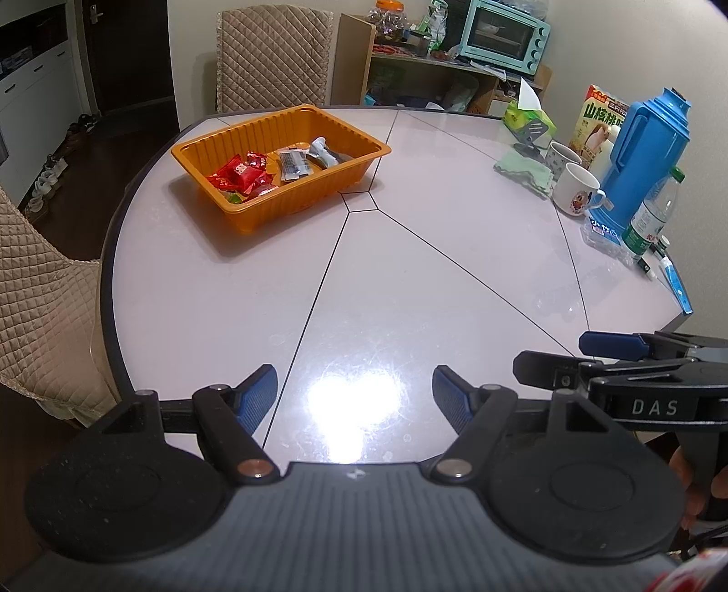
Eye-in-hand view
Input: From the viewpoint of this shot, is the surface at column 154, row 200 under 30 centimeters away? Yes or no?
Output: No.
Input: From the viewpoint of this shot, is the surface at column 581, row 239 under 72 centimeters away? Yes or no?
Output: Yes.
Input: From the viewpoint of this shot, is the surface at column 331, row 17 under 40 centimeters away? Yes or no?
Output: No.
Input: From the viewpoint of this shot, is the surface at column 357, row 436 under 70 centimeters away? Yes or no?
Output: Yes.
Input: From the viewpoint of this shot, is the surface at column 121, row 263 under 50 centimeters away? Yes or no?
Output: Yes.
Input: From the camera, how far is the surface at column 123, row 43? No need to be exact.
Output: Roughly 172 centimeters.
